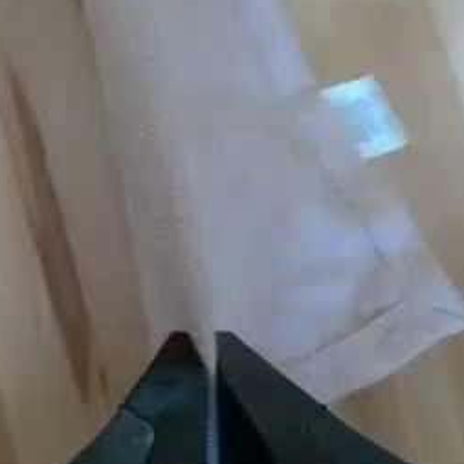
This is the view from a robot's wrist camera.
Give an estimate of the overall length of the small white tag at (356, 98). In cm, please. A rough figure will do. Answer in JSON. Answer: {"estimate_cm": 3}
